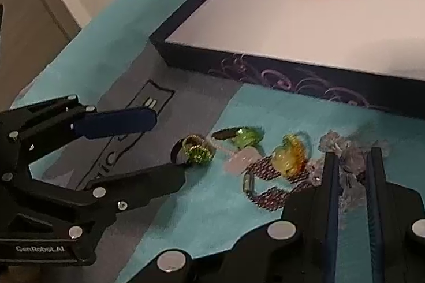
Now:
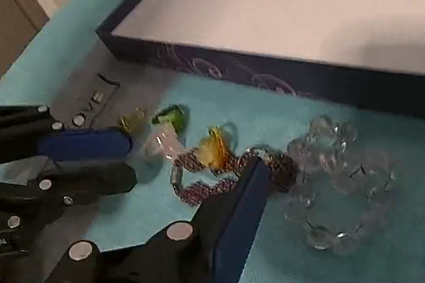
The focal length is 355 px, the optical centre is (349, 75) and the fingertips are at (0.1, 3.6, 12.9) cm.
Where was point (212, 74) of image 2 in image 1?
[281, 85]
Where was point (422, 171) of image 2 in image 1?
out of view
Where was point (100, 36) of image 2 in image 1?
[153, 43]
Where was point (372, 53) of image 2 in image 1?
out of view
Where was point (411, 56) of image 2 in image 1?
out of view
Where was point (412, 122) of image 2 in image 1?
out of view
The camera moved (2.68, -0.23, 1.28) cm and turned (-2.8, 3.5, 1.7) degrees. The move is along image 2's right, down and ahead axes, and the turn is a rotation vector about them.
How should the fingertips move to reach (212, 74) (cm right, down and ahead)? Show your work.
In image 1: (281, 85)
Lens distortion: too large to triangulate
Depth ≈ 20.3 cm
Right of the camera ≈ -8.3 cm
Down from the camera ≈ -0.1 cm
From the fingertips = (right, down, depth) − fingertips = (-8.3, -0.1, 20.3) − (0.1, 3.6, 12.9) = (-8.4, -3.7, 7.4) cm
Between the fingers? no
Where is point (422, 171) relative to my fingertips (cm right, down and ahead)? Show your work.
In image 1: out of view, so can't triangulate
Depth ≈ 14.1 cm
Right of the camera ≈ 3.0 cm
Down from the camera ≈ 4.0 cm
From the fingertips = (right, down, depth) − fingertips = (3.0, 4.0, 14.1) − (0.1, 3.6, 12.9) = (2.9, 0.4, 1.2) cm
Between the fingers? maybe
